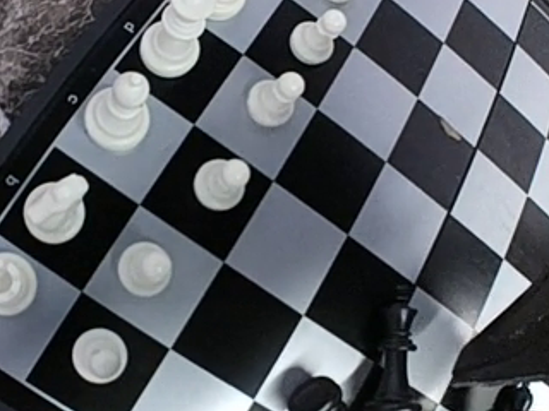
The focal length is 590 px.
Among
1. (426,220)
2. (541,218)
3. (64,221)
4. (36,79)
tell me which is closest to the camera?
(64,221)

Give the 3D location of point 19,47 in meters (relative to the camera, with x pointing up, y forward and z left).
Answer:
(0.055, 0.185, 0.087)

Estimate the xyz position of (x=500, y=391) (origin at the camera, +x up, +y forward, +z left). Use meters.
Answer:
(-0.072, 0.214, -0.090)

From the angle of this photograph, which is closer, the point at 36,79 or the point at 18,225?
the point at 18,225

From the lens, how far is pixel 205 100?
188 millimetres

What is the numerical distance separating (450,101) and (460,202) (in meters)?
0.041

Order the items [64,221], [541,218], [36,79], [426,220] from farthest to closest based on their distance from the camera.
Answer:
[541,218]
[426,220]
[36,79]
[64,221]

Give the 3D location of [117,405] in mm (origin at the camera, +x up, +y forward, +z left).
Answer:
(-59, 163, 46)

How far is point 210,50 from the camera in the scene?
0.192 meters

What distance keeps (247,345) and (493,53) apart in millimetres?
163

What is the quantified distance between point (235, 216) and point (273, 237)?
1.4 cm

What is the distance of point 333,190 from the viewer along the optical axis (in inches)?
7.87

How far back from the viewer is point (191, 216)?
181mm

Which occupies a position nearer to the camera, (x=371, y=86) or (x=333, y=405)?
(x=333, y=405)

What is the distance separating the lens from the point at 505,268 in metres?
0.223

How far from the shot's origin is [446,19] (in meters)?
0.235

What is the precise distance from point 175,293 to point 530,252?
14.8 cm

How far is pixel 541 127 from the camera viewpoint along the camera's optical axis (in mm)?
245

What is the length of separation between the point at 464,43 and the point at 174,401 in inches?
7.13

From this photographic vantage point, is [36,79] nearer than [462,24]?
Yes

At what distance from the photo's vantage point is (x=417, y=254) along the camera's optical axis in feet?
0.684

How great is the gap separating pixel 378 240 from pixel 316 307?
33 millimetres

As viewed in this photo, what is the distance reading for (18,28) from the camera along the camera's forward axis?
18.6 cm
